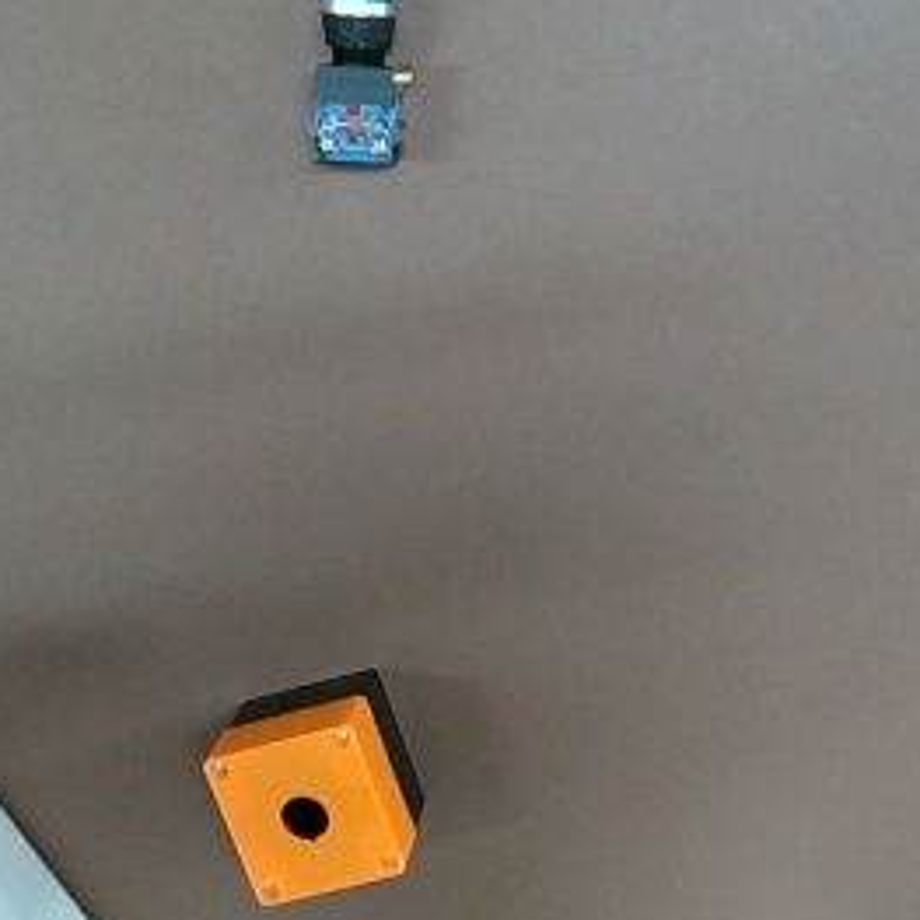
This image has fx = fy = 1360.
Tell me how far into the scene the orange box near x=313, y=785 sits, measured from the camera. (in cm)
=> About 61.0cm.
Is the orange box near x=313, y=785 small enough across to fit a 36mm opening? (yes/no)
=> No
